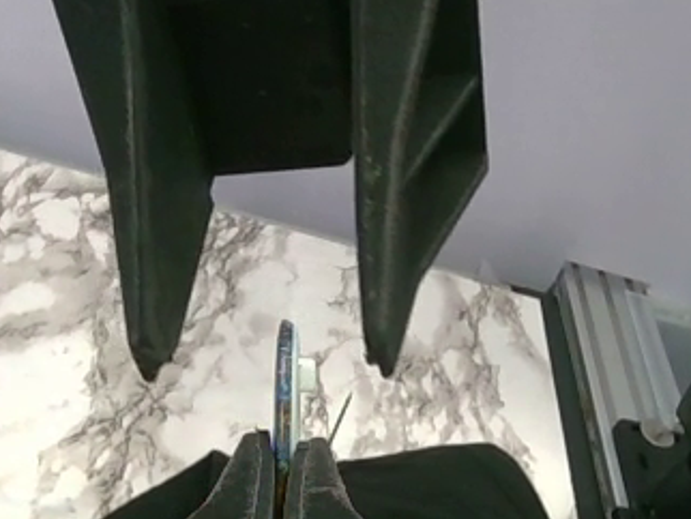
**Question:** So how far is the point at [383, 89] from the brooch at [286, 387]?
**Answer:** Roughly 6.0 cm.

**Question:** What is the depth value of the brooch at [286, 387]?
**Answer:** Roughly 14.9 cm.

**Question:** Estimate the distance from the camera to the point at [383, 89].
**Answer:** Roughly 16.5 cm.

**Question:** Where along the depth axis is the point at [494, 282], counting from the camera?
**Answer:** Roughly 86.2 cm.

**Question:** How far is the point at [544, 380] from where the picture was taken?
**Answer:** Roughly 70.9 cm.

